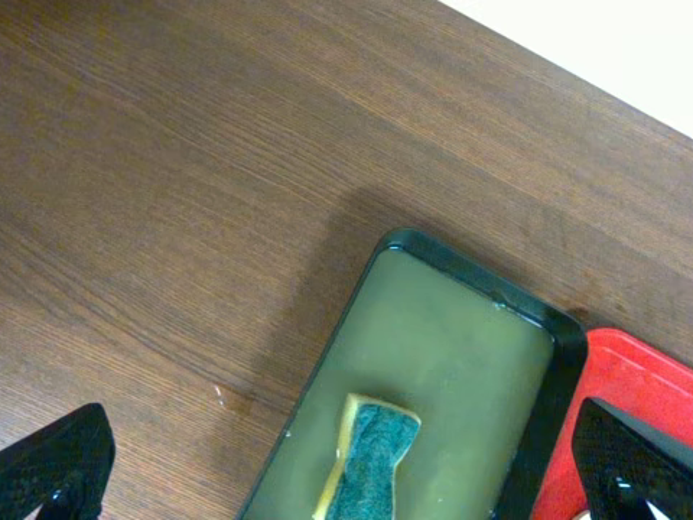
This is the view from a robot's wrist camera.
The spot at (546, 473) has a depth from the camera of 34.5 centimetres.
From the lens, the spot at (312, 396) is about 36.1 centimetres away.
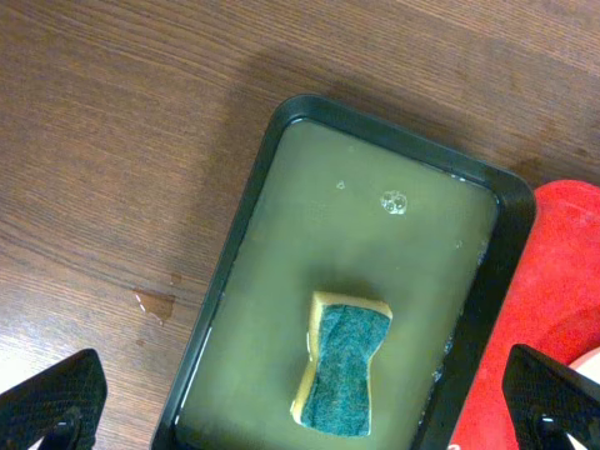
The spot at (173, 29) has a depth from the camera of 30.1 centimetres.
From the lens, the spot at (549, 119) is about 31.3 centimetres away.
